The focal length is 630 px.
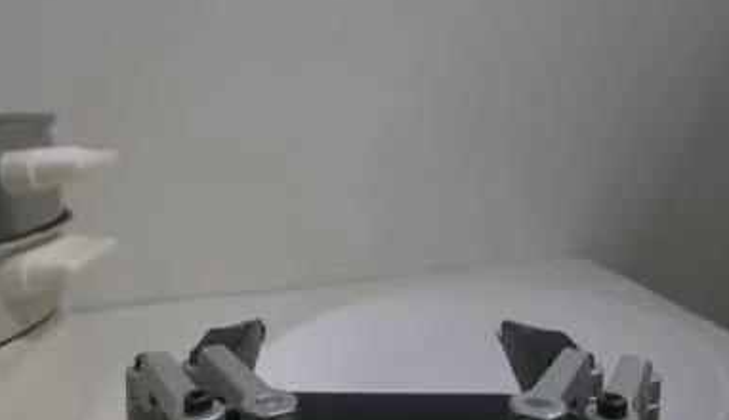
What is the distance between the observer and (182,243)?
2.358 feet

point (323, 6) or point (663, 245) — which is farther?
point (663, 245)

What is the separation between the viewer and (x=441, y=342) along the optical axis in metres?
0.542

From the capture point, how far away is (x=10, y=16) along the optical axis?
0.653m

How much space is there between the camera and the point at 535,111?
750mm

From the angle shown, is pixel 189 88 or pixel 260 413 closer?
pixel 260 413

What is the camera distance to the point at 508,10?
0.724 metres

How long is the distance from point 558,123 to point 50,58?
0.588 metres

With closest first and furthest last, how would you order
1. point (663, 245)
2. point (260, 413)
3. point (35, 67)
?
point (260, 413) → point (35, 67) → point (663, 245)

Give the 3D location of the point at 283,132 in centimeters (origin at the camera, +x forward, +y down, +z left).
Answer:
(71.3, -8.9, 9.3)

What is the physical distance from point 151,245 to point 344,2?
353mm

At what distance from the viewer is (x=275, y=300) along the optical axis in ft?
2.312

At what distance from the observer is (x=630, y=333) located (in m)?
0.488

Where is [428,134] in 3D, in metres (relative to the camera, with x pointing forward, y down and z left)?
(0.736, -0.089, -0.075)

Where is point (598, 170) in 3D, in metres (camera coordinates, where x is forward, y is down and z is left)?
(0.775, -0.049, -0.289)

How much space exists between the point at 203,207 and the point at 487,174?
1.108 feet

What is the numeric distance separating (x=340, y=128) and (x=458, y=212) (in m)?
0.176

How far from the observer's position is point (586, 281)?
69.0cm

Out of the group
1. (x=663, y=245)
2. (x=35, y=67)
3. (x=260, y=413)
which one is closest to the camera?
(x=260, y=413)

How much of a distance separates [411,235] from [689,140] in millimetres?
373

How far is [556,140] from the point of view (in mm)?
760

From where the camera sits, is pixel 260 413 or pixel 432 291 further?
pixel 432 291

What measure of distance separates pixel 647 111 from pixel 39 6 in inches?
28.19
